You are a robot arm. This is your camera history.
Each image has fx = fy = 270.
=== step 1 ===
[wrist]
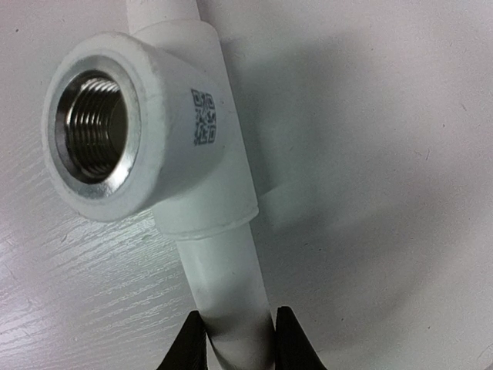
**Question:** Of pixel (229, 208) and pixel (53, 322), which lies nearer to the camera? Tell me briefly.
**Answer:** Pixel (229, 208) is closest.

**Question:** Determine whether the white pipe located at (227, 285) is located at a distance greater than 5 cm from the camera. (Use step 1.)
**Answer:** yes

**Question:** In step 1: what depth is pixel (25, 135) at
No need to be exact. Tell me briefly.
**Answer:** Roughly 9 cm from the viewpoint.

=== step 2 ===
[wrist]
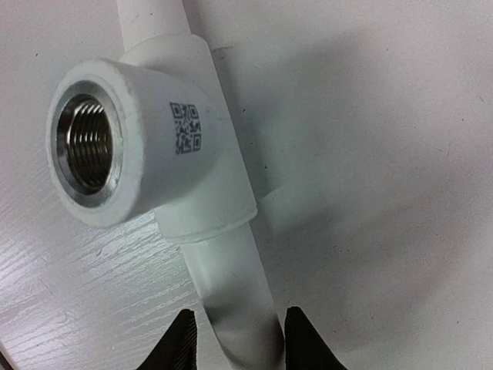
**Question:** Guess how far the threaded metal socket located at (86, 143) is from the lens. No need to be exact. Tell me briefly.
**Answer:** Maybe 5 cm.

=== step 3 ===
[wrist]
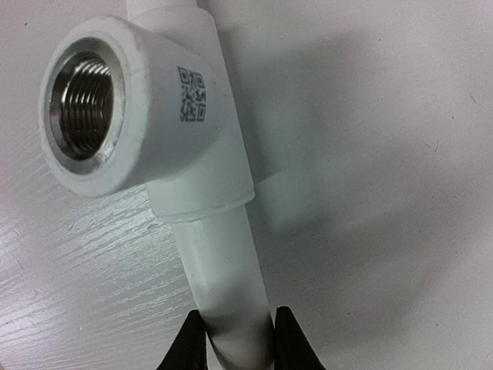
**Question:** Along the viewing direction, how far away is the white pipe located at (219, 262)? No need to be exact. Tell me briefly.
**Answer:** It's roughly 8 cm from the lens.

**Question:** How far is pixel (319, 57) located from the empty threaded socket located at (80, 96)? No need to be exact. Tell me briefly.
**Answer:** approx 9 cm

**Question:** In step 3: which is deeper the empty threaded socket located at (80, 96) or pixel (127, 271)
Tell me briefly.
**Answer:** That's pixel (127, 271).

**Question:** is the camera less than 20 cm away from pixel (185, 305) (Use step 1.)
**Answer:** yes

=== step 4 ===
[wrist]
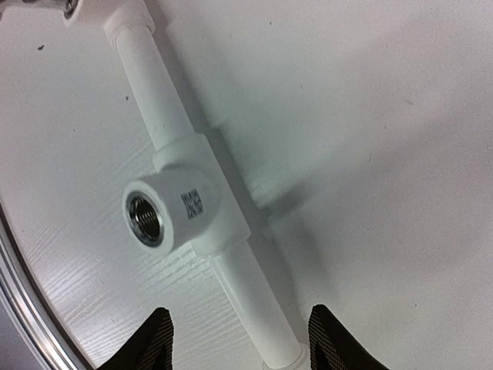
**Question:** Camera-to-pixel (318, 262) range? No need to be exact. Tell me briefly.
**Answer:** Roughly 16 cm from the viewpoint.

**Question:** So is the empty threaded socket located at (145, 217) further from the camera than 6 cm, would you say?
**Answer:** yes

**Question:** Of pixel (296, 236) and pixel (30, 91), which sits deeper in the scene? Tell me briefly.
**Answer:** That's pixel (30, 91).

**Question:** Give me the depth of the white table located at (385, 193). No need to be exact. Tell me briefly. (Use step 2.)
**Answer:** Close to 10 cm.

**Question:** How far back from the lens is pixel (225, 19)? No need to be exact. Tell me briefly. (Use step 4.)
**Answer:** Maybe 16 cm.

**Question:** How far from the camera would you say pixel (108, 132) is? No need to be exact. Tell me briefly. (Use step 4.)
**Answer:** Depth: 18 cm.

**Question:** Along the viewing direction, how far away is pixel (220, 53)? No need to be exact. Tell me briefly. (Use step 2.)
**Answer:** It's roughly 10 cm from the lens.

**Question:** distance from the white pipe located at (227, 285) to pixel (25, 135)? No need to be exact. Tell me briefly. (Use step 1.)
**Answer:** It's about 11 cm.

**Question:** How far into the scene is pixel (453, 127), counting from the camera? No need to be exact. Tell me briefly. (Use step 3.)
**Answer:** Roughly 10 cm from the viewpoint.

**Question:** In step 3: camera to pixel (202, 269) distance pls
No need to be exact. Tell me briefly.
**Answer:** Roughly 8 cm from the viewpoint.

